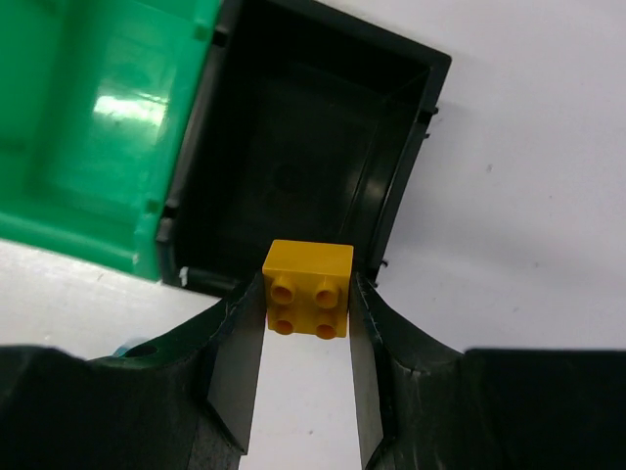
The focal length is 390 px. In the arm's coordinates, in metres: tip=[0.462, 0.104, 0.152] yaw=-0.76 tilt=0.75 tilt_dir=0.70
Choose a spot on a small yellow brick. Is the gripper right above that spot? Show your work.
Small yellow brick: at (308, 289)
Going straight down, the gripper lands at: (307, 280)
Offset right in the picture ≈ 0.000 m
Offset up in the picture ≈ 0.000 m
Picture right, in the arm's axes = (cos(yaw), sin(yaw)) = (cos(-0.76), sin(-0.76)) = (0.725, -0.689)
Picture up, in the arm's axes = (-sin(yaw), cos(yaw)) = (0.689, 0.725)
Move = offset right · picture right + offset up · picture up = 0.000 · (0.725, -0.689) + 0.000 · (0.689, 0.725) = (0.000, 0.000) m
Target = tip + move = (0.462, 0.104) + (0.000, 0.000) = (0.462, 0.104) m
Length of the move = √(0.000² + 0.000²) = 0.000 m
Lined up (within 0.02 m)? 0.000 < 0.02, so yes
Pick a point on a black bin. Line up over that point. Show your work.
Black bin: at (303, 166)
Going straight down, the gripper lands at: (307, 280)
Offset right in the picture ≈ 0.005 m
Offset up in the picture ≈ 0.049 m
Picture right, in the arm's axes = (cos(yaw), sin(yaw)) = (cos(-0.76), sin(-0.76)) = (0.725, -0.689)
Picture up, in the arm's axes = (-sin(yaw), cos(yaw)) = (0.689, 0.725)
Move = offset right · picture right + offset up · picture up = 0.005 · (0.725, -0.689) + 0.049 · (0.689, 0.725) = (0.037, 0.032) m
Target = tip + move = (0.462, 0.104) + (0.037, 0.032) = (0.499, 0.136) m
Length of the move = √(0.037² + 0.032²) = 0.049 m
Lined up before the move (within 0.02 m)? 0.049 ≥ 0.02, so no
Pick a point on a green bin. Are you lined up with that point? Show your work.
Green bin: at (88, 127)
Going straight down, the gripper lands at: (307, 280)
Offset right in the picture ≈ -0.140 m
Offset up in the picture ≈ 0.076 m
Picture right, in the arm's axes = (cos(yaw), sin(yaw)) = (cos(-0.76), sin(-0.76)) = (0.725, -0.689)
Picture up, in the arm's axes = (-sin(yaw), cos(yaw)) = (0.689, 0.725)
Move = offset right · picture right + offset up · picture up = -0.140 · (0.725, -0.689) + 0.076 · (0.689, 0.725) = (-0.049, 0.152) m
Target = tip + move = (0.462, 0.104) + (-0.049, 0.152) = (0.413, 0.256) m
Length of the move = √((-0.049)² + 0.152²) = 0.160 m
Lined up (within 0.02 m)? 0.160 ≥ 0.02, so no
